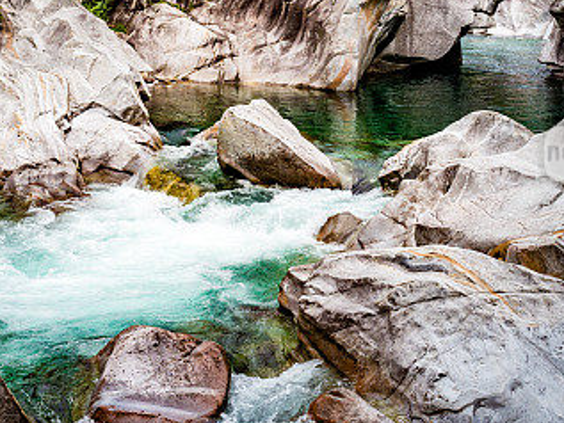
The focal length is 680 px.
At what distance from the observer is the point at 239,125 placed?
19.3m

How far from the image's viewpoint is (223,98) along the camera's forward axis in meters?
31.2

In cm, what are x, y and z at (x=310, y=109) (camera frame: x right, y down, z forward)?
(117, -454, 2951)

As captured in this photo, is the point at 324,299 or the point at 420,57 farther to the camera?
the point at 420,57

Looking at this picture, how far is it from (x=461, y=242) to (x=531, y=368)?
4.17 m

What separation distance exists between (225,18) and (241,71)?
361 centimetres

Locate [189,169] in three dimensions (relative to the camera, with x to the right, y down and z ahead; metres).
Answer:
(-2.80, -1.28, 19.96)

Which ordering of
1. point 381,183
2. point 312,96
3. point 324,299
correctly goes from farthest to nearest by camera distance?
point 312,96 → point 381,183 → point 324,299

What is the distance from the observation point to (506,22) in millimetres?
59021

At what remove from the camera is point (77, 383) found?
962 cm

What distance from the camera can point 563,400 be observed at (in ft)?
28.7

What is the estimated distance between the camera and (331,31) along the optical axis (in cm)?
3442

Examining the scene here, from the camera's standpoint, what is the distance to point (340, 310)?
10.4 meters

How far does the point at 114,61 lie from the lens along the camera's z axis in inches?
922

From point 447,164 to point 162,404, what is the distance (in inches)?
331

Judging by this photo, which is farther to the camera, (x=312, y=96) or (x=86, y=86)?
(x=312, y=96)

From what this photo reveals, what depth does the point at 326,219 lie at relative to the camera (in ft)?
52.7

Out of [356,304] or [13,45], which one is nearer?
[356,304]

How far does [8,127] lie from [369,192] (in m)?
10.3

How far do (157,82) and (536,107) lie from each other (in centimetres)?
1806

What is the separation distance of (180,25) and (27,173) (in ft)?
63.7

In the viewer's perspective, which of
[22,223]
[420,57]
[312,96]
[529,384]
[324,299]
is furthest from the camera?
[420,57]

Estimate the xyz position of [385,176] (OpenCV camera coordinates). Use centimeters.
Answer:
(277, -101, 1885)
